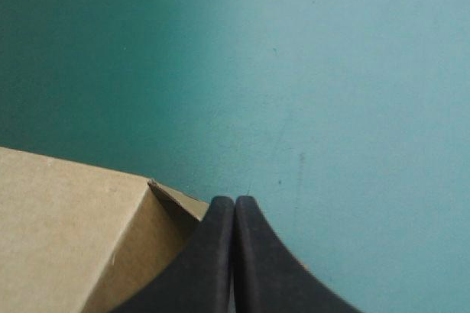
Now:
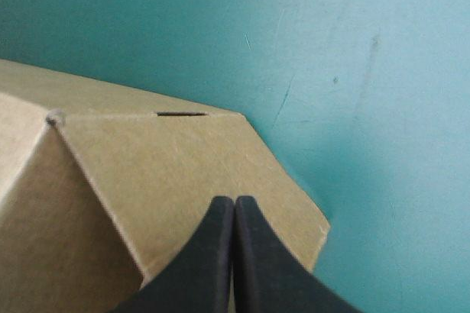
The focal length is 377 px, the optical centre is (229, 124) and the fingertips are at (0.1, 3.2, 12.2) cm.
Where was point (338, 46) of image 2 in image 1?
[279, 160]
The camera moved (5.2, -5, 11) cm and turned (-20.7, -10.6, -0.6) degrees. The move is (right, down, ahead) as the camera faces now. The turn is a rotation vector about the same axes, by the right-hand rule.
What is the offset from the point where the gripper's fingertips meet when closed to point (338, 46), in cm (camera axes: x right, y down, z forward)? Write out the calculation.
Same point in image 1: (279, 160)
Lens distortion: small
With the camera's turn undone = (279, 160) rotated by (20.7, 10.6, 0.6) degrees = (357, 20)
Disparity in y = 20 − 46 = -26 px
Pixels from centre = 20 − 124 = -104 px
Depth = (focal length × move down − pixels from centre × move ahead) / disparity = (377 × (-5) − (-104) × 11) / (-26) = (-1885 − (-1144)) / (-26) = -741 / (-26) = 28.5 cm
Right of the camera = (x − centre x) × depth / focal length = (338 − 229) × 28.5 / 377 = 8.2 cm
Down from the camera = (y − centre y) × depth / focal length = (46 − 124) × 28.5 / 377 = -5.9 cm
From the fingertips = (right, down, depth) − fingertips = (8.2, -5.9, 28.5) − (0.1, 3.2, 12.2) = (8.1, -9.1, 16.3) cm
Between the fingers? no
